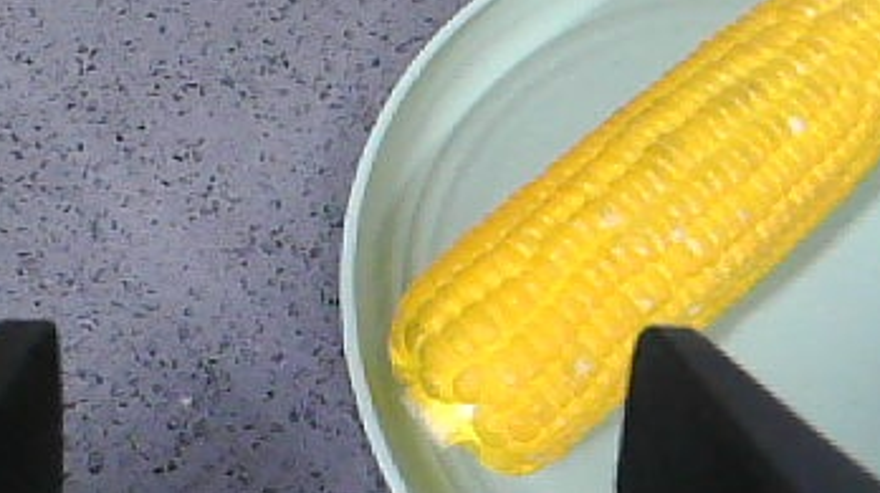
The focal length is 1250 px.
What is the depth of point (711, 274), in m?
0.256
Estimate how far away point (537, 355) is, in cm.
24.5
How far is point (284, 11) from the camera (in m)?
0.340
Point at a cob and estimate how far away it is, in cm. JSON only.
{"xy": [673, 206], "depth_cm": 25.7}
